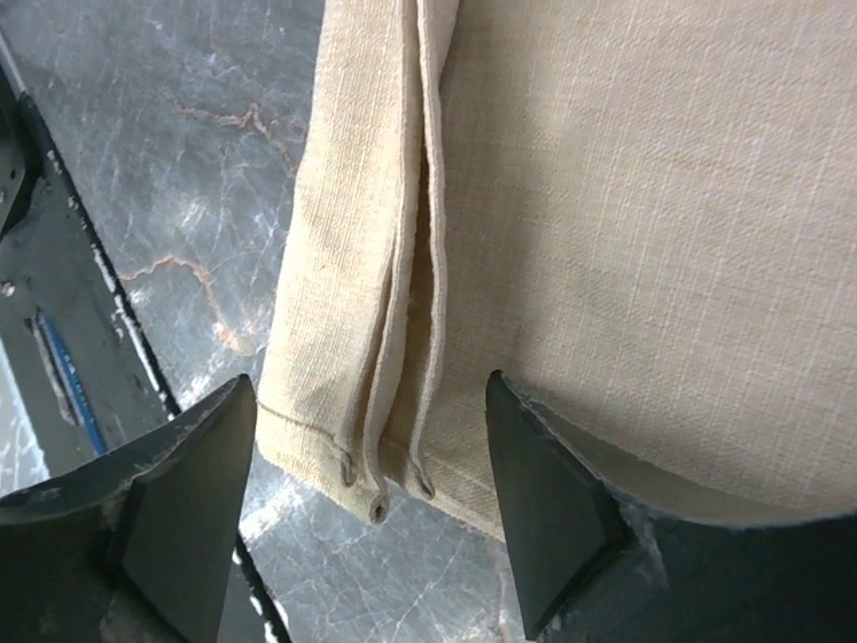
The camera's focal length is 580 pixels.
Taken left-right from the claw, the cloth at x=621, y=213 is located 5.9 cm right.
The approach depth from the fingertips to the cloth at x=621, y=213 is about 2.4 cm.
